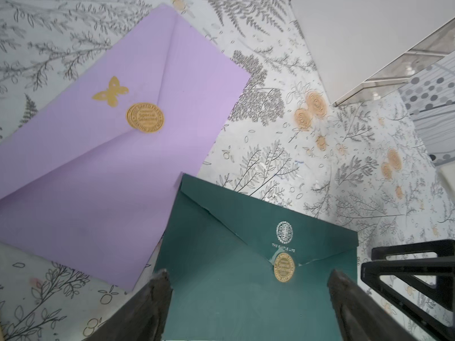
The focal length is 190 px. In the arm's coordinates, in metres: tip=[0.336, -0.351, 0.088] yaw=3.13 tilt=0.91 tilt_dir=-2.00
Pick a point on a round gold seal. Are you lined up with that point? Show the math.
Round gold seal: at (145, 115)
Spot straight below the gripper: (206, 265)
Gap right in the image: about -0.060 m
Gap up in the image: about 0.111 m
Image right, in the arm's axes = (cos(yaw), sin(yaw)) = (cos(3.13), sin(3.13)) = (-1.000, 0.012)
Image up, in the arm's axes = (-sin(yaw), cos(yaw)) = (-0.012, -1.000)
Move = gap right * image right + gap up * image up = -0.060 * (-1.000, 0.012) + 0.111 * (-0.012, -1.000) = (0.059, -0.112) m
Goal = tip + move = (0.336, -0.351) + (0.059, -0.112) = (0.395, -0.463) m
Distance to move = sqrt(0.059^2 + (-0.112)^2) = 0.127 m
Lined up (within 0.02 m)? 0.127 >= 0.02, so no
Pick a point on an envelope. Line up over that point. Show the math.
Envelope: at (75, 186)
Spot straight below the gripper: (206, 265)
Gap right in the image: about -0.094 m
Gap up in the image: about 0.051 m
Image right, in the arm's axes = (cos(yaw), sin(yaw)) = (cos(3.13), sin(3.13)) = (-1.000, 0.012)
Image up, in the arm's axes = (-sin(yaw), cos(yaw)) = (-0.012, -1.000)
Move = gap right * image right + gap up * image up = -0.094 * (-1.000, 0.012) + 0.051 * (-0.012, -1.000) = (0.093, -0.052) m
Goal = tip + move = (0.336, -0.351) + (0.093, -0.052) = (0.429, -0.403) m
Distance to move = sqrt(0.093^2 + (-0.052)^2) = 0.107 m
Lined up to begin with (within 0.02 m)? 0.107 >= 0.02, so no
